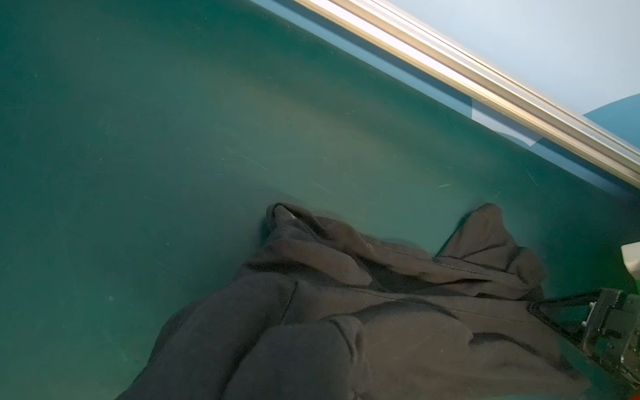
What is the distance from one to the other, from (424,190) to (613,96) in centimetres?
28.2

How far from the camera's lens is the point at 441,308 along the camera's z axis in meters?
0.335

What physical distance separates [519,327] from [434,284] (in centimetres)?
12.5

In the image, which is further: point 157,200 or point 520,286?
point 520,286

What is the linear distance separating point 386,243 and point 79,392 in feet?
1.017

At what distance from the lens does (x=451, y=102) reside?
0.476m

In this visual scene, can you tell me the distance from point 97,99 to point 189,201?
132 millimetres

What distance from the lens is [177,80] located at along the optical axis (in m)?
0.331

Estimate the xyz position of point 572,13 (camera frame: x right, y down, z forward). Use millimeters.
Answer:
(280, -193, 364)

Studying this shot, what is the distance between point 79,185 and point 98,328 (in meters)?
0.121

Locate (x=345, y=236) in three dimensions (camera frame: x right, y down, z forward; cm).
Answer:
(2.7, 3.9, 32.3)

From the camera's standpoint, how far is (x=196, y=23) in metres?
0.366

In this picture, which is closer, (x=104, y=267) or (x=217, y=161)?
(x=104, y=267)

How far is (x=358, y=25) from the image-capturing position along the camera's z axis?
0.359 metres

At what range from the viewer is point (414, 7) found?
0.386m

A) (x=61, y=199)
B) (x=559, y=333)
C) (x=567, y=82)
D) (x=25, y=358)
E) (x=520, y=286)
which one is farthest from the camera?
(x=567, y=82)

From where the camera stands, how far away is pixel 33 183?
0.811ft

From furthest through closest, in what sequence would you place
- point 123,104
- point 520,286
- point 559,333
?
point 520,286 > point 559,333 > point 123,104

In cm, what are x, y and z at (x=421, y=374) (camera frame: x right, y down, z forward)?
(11.0, 17.8, 31.4)

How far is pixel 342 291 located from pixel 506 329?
22.4cm

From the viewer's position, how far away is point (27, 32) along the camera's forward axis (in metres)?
0.292

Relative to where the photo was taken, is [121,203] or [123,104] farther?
[123,104]

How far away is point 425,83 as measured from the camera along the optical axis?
464mm
